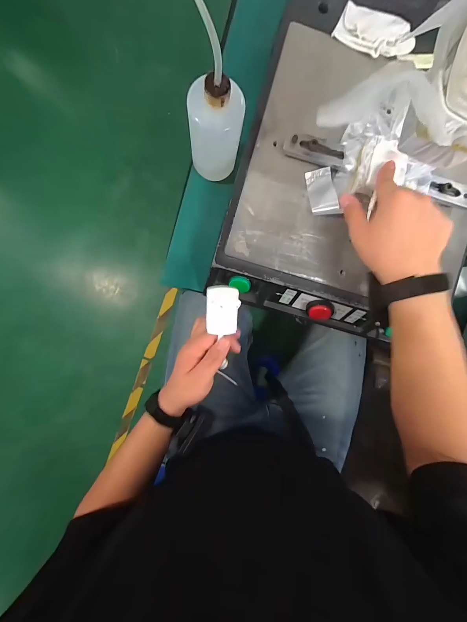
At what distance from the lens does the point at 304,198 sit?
37.6cm

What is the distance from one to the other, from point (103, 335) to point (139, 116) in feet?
2.871

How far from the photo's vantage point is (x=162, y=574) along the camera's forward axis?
360 millimetres

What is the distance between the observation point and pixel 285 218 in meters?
0.377

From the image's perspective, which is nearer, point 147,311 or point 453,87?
point 453,87

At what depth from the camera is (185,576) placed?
369 millimetres

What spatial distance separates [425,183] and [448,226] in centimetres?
11.0

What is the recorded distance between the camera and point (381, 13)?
14.35 inches

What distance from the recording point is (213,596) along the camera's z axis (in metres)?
0.367

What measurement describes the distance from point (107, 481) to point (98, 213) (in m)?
0.978

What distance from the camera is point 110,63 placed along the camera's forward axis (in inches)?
37.76

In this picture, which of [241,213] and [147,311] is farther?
[147,311]

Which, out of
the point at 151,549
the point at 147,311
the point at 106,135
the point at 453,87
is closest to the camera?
the point at 453,87

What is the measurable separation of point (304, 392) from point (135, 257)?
944 mm

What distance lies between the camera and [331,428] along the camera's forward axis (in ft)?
1.798

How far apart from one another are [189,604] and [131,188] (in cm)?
120.9

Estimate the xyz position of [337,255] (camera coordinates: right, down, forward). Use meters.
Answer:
(0.156, -0.083, 0.386)

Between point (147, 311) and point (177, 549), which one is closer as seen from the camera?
point (177, 549)

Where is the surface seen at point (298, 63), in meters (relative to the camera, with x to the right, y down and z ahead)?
(0.095, -0.359, 0.372)

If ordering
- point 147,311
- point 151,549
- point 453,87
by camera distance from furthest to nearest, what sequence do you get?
point 147,311 > point 151,549 > point 453,87

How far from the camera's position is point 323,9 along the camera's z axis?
14.77 inches

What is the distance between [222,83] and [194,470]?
0.547 meters

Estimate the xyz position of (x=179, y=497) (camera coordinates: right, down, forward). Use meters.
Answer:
(-0.085, 0.295, 0.404)
